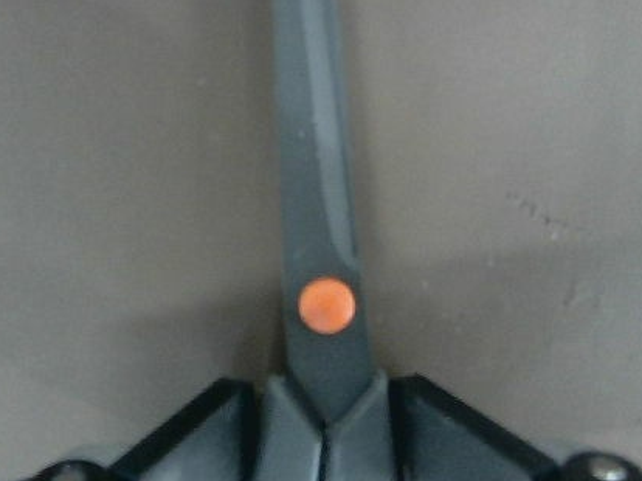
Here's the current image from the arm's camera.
(1) what is distance of pixel (617, 22) to the camera
[centimetres]
Solution: 13.6 centimeters
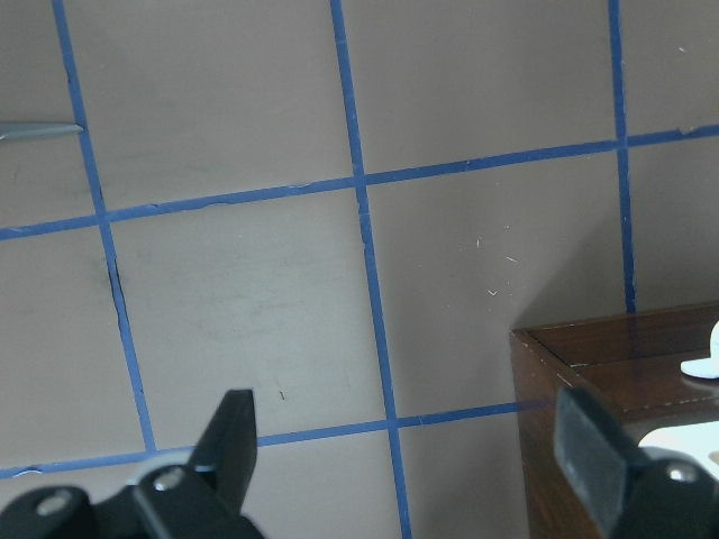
(2) what is distance of pixel (662, 28) to the camera
[centimetres]
Solution: 45.7 centimeters
